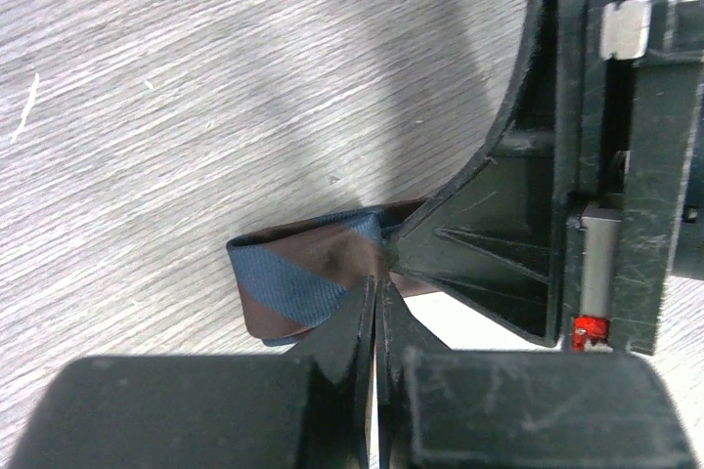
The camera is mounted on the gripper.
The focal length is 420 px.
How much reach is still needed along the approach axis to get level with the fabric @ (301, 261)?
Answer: 0.009 m
